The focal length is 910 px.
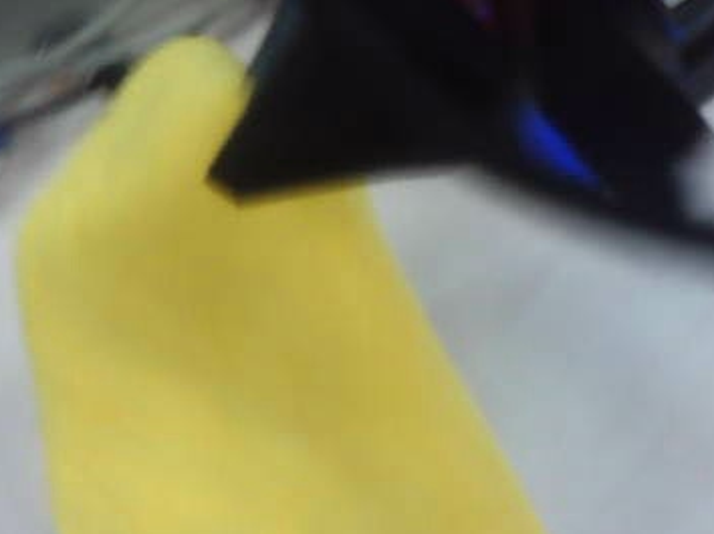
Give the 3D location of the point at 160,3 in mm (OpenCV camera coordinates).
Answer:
(-119, -161, 552)

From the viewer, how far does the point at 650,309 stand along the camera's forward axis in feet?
1.452

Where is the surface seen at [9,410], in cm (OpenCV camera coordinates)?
(-15.9, 6.5, 41.5)

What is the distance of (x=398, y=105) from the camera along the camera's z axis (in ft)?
0.538

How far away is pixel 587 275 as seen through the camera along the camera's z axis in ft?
1.491

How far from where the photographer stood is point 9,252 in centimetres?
46.9

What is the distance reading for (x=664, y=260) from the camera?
0.459 m

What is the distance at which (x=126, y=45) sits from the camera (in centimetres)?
53.0

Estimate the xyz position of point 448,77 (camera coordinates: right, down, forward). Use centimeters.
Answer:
(1.6, -3.2, 15.7)

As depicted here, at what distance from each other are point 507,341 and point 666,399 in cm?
7.4

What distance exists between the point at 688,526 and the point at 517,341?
0.107 metres

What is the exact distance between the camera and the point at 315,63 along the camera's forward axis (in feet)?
0.551

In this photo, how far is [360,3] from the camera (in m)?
0.152

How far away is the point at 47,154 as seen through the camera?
510 mm

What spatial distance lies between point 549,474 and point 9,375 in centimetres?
25.0
